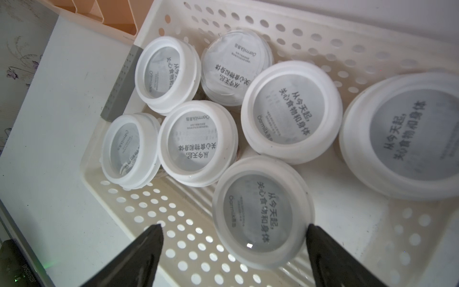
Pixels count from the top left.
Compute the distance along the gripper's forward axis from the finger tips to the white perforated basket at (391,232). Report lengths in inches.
1.0
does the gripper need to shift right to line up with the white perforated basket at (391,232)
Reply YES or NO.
YES
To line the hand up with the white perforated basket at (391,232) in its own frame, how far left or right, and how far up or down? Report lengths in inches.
5.2 right / 1.3 down
